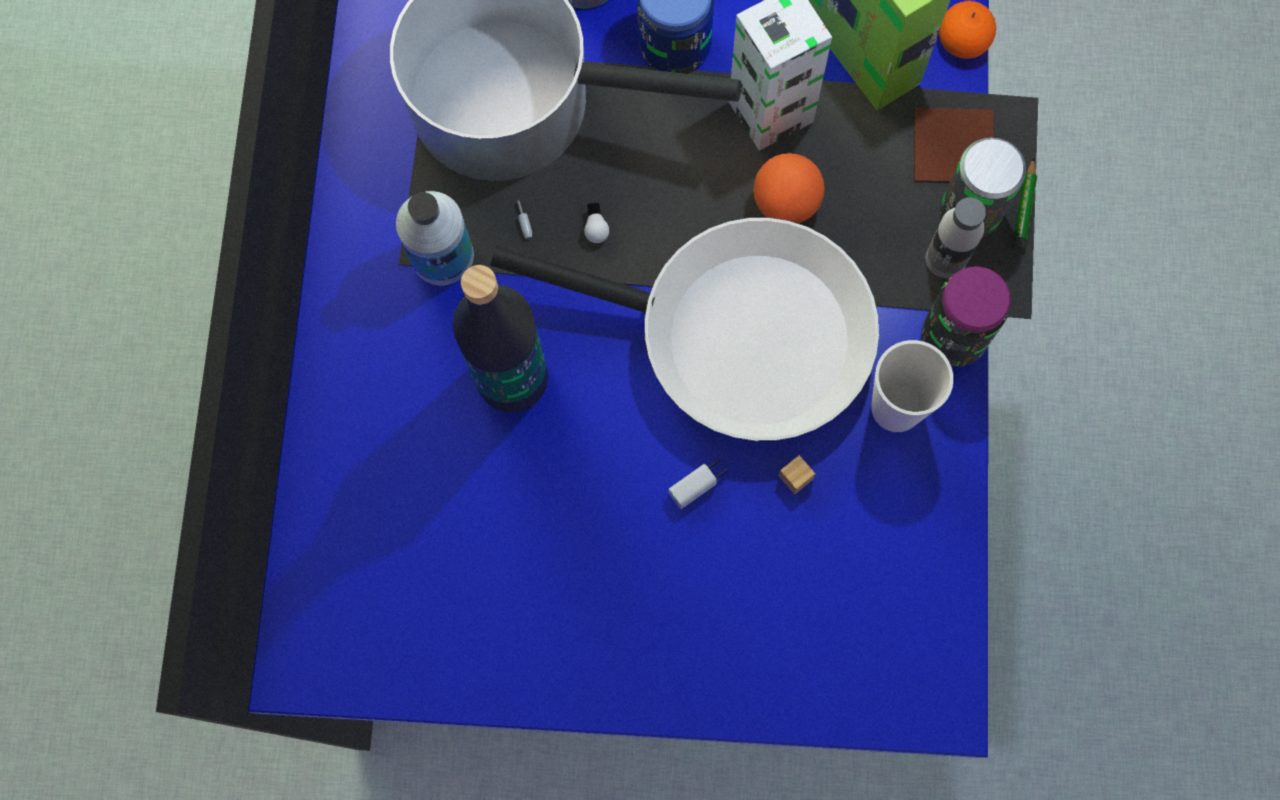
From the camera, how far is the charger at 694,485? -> In camera coordinates, the charger at 694,485 has a depth of 5.0 feet.
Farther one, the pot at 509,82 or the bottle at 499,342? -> Comparing how far the pot at 509,82 and the bottle at 499,342 are from the camera, the farther is the pot.
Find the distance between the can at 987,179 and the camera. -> The z-distance from the camera to the can at 987,179 is 5.0 feet.
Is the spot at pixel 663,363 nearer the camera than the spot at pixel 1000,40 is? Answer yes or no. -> yes
